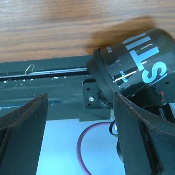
Distance from the jaw tips to the cup located at 138,62 along the approach axis? Use a full sentence.
Ignoring sideways offset, the cup located at 138,62 is ahead of the fingertips along the approach axis by 5.8 cm.
Left of the end effector or right of it, where's the cup located at 138,62? Use a full sentence.
Measured against the claw, the cup located at 138,62 lies right.
